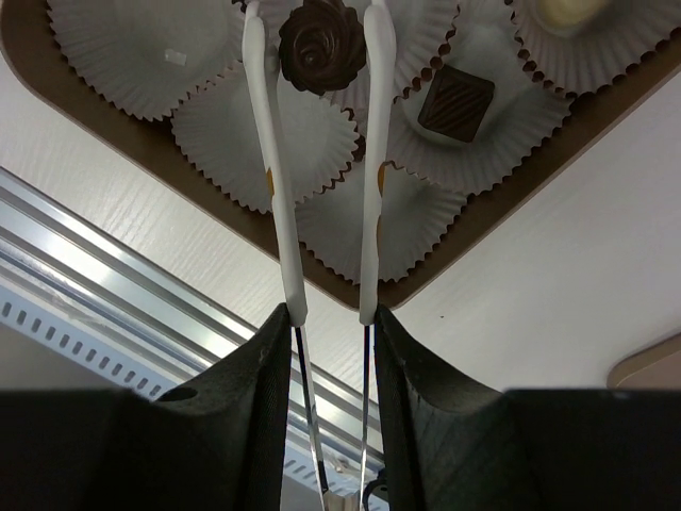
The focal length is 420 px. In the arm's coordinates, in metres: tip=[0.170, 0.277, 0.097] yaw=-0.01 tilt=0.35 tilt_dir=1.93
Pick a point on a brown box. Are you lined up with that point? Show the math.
Brown box: at (34, 58)
Spot straight below the gripper: (352, 226)
Gap right in the picture ≈ -0.118 m
Gap up in the picture ≈ 0.079 m
Picture right, in the arm's axes = (cos(yaw), sin(yaw)) = (cos(-0.01), sin(-0.01)) = (1.000, -0.010)
Picture up, in the arm's axes = (-sin(yaw), cos(yaw)) = (0.010, 1.000)
Move = gap right × picture right + gap up × picture up = -0.118 × (1.000, -0.010) + 0.079 × (0.010, 1.000) = (-0.117, 0.080) m
Target = tip + move = (0.170, 0.277) + (-0.117, 0.080) = (0.053, 0.357) m
Distance to move = √((-0.117)² + 0.080²) = 0.142 m
Lined up (within 0.02 m)? 0.142 ≥ 0.02, so no
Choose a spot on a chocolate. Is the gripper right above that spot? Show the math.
Chocolate: at (460, 96)
Spot straight below the gripper: (352, 226)
Gap right in the picture ≈ 0.044 m
Gap up in the picture ≈ 0.063 m
Picture right, in the arm's axes = (cos(yaw), sin(yaw)) = (cos(-0.01), sin(-0.01)) = (1.000, -0.010)
Picture up, in the arm's axes = (-sin(yaw), cos(yaw)) = (0.010, 1.000)
Move = gap right × picture right + gap up × picture up = 0.044 × (1.000, -0.010) + 0.063 × (0.010, 1.000) = (0.045, 0.063) m
Target = tip + move = (0.170, 0.277) + (0.045, 0.063) = (0.215, 0.340) m
Distance to move = √(0.045² + 0.063²) = 0.077 m
Lined up (within 0.02 m)? 0.077 ≥ 0.02, so no
